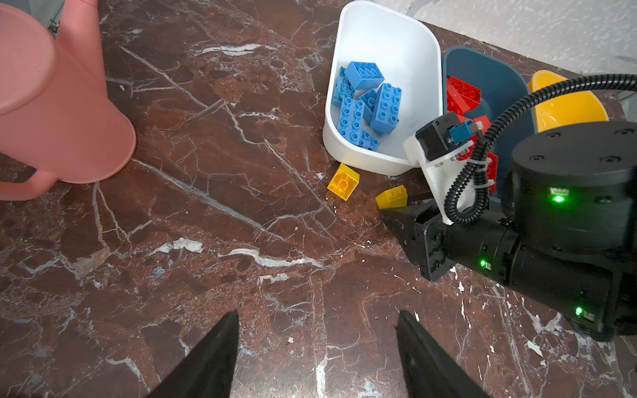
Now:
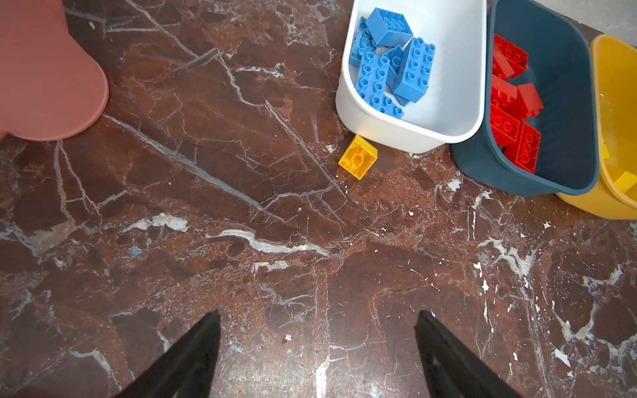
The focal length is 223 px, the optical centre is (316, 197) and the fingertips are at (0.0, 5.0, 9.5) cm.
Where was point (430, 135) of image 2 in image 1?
[398, 162]
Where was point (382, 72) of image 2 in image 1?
[359, 113]
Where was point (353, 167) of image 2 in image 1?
[340, 190]
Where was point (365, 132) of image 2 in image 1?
[348, 161]
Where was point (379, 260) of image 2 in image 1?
[366, 269]
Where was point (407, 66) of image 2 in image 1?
[379, 107]
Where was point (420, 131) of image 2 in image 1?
[390, 160]
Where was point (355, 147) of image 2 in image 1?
[340, 173]
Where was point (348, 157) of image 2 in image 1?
[335, 182]
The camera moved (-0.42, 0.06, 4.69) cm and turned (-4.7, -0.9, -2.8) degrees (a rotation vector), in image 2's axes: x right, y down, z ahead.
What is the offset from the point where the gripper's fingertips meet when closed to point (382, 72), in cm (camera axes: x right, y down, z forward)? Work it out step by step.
Match in image 1: (359, 113)
Lens distortion: small
Without the rotation = (359, 113) rotated by (4.7, 0.9, 2.8) degrees = (369, 93)
Shift in y = 93 - 72 = 21 px
Pixels from centre = 93 - 197 = -104 px
Depth = (focal length * move down - pixels from centre * move ahead) / shift = (223 * 0.06 - (-104) * 4.69) / 21 = (13.38 - (-487.76)) / 21 = 501.14 / 21 = 23.9 cm
Right of the camera ~ 7.1 cm
Down from the camera ~ -12.6 cm
Offset = (right, down, depth) - fingertips = (7.1, -12.6, 23.9) - (0.0, 5.0, 9.5) = (7.1, -17.6, 14.4) cm
Would the fingertips close on that exact spot? no
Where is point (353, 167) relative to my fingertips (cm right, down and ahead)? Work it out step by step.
Match in image 1: (340, 190)
Lens distortion: small
Without the rotation = (340, 190) rotated by (4.7, 0.9, 2.8) degrees = (344, 173)
Shift in x = 344 - 353 = -9 px, too small to triangulate
Depth ~ 26.0 cm
Right of the camera = (x - centre x) * depth / focal length = (353 - 316) * 26.0 / 223 = 4.3 cm
Down from the camera = (y - centre y) * depth / focal length = (167 - 197) * 26.0 / 223 = -3.5 cm
Offset = (right, down, depth) - fingertips = (4.3, -3.5, 26.0) - (0.0, 5.0, 9.5) = (4.3, -8.5, 16.5) cm
Would the fingertips close on that exact spot? no
